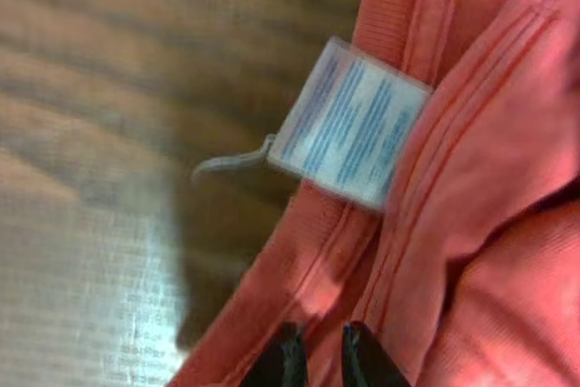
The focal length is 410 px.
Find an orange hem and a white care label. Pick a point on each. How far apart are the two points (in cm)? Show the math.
Orange hem: at (421, 287), depth ~ 10.2 cm
White care label: at (348, 123), depth ~ 10.7 cm
Gap across the image ~ 4.6 cm
Depth gap = 10.7 - 10.2 = 0.5 cm
Total distance = sqrt(gap across the image**2 + depth gap**2) = sqrt(4.6**2 + 0.5**2) = 4.6 cm
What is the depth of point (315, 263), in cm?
11.0
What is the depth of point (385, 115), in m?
0.107
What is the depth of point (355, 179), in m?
0.109
